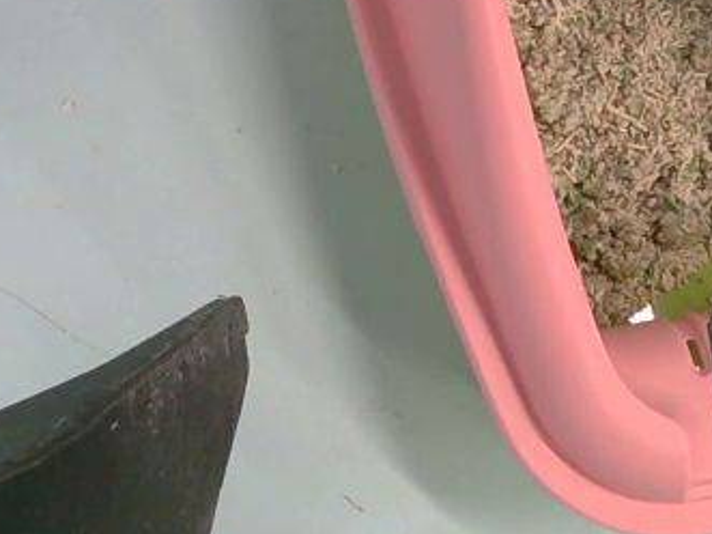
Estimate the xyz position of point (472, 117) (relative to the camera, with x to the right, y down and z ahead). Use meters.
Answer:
(0.036, -0.047, 0.259)

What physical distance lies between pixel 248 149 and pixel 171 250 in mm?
55

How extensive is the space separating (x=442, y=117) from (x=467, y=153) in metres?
0.02

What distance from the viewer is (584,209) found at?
36.2 cm

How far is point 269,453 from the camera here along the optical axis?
36.1 centimetres

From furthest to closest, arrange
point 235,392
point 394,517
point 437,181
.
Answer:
point 394,517, point 437,181, point 235,392

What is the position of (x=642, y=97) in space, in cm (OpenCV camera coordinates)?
(12.7, -7.5, 35.8)

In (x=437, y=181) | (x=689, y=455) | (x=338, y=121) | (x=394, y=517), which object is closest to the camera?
(x=689, y=455)

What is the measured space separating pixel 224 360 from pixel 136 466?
0.04 m

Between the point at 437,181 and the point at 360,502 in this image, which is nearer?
the point at 437,181

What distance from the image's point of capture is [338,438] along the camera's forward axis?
0.36m

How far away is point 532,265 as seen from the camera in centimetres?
26.0

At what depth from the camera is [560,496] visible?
10.94 inches

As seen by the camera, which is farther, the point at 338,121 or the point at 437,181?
the point at 338,121

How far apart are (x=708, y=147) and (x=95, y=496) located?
0.33 m

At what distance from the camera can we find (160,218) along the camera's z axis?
1.241 ft

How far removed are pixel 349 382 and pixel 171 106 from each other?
146 mm

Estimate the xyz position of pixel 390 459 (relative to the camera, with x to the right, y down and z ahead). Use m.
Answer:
(0.015, 0.081, 0.360)

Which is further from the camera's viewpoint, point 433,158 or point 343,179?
point 343,179

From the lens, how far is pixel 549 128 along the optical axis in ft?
1.18

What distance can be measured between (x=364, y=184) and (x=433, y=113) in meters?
0.10

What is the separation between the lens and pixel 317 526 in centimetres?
35.6

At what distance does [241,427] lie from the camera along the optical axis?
0.36 meters
